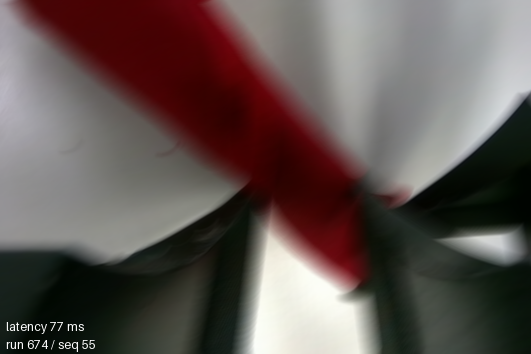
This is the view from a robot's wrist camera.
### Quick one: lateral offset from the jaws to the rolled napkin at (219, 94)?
From here, 2.6 centimetres to the left.

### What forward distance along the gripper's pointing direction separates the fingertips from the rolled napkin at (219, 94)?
It's 0.8 centimetres.

